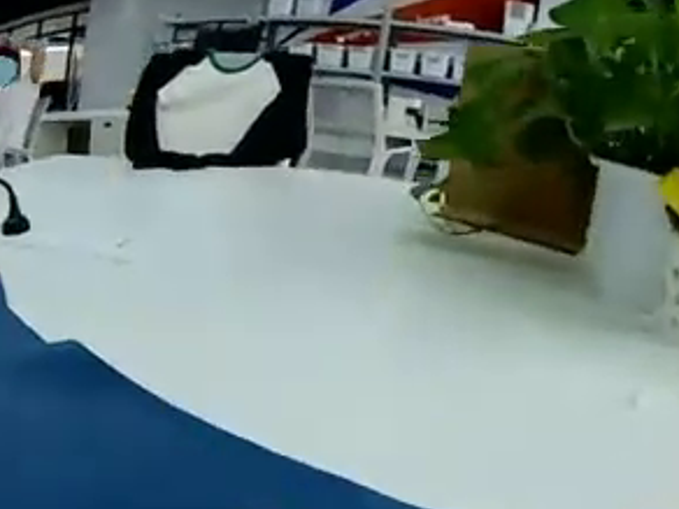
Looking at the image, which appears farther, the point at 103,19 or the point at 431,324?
the point at 103,19

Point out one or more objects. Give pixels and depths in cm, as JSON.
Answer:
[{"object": "blue sleeve", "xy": [163, 482], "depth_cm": 17.3}, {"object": "white table", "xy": [422, 331], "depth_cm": 32.1}, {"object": "potted plant", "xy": [677, 101], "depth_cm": 30.3}]

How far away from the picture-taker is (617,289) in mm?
394

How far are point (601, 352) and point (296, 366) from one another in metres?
0.207

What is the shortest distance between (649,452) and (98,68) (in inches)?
283.81

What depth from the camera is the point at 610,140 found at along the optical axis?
392mm

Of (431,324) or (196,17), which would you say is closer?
(431,324)

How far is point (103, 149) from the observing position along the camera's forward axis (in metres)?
3.325

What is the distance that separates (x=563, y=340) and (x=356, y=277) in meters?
0.176

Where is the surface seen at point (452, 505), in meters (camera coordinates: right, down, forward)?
(0.040, 0.098, 0.170)

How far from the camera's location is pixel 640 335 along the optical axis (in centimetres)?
33.0

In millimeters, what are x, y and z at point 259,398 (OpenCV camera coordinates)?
(-42, 70, 236)

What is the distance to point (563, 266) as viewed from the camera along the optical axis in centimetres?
50.0

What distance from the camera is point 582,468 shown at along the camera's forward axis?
188 millimetres

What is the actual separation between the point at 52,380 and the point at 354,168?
7.509ft

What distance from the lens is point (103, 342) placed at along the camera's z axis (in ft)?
0.908

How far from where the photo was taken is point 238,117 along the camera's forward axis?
1071mm

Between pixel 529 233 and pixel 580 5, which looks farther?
pixel 529 233
